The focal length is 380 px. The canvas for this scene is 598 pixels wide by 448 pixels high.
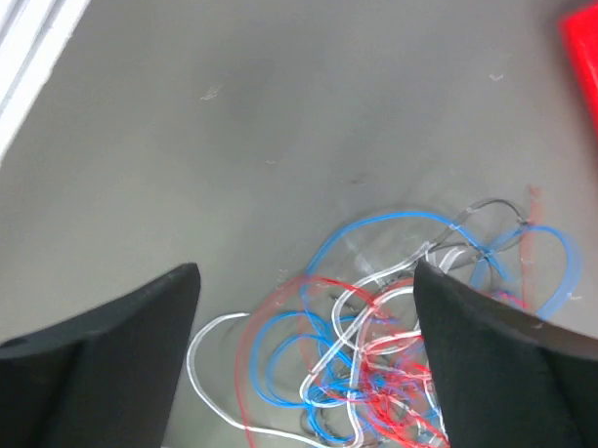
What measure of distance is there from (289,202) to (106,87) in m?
0.142

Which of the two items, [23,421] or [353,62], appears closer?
[23,421]

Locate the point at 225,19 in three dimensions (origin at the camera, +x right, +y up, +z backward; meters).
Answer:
(-0.047, 0.131, -0.241)

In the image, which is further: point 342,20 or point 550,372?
point 342,20

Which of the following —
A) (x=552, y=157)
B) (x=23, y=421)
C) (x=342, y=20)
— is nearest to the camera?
(x=23, y=421)

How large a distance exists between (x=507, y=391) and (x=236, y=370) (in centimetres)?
24.9

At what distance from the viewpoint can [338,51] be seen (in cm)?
24.9

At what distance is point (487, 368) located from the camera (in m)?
0.086

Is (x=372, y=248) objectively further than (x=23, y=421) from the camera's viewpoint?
Yes

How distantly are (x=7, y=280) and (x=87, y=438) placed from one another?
25.6cm

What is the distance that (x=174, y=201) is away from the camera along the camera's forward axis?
265 mm

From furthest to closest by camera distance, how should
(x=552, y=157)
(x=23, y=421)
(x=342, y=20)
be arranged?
(x=552, y=157), (x=342, y=20), (x=23, y=421)

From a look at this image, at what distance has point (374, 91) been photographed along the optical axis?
0.838ft

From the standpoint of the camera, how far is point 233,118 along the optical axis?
0.835 feet

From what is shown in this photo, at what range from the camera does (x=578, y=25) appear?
224 millimetres

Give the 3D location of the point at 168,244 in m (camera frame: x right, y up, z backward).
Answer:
(-0.092, -0.015, -0.271)

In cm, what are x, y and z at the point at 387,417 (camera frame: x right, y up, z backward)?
(7.3, -15.9, -31.1)

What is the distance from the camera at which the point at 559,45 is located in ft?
0.836

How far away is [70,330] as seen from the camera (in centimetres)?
8.3

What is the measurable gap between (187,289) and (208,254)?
142 mm

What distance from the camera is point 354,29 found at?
0.246 m

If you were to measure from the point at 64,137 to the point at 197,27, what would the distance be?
0.114 m
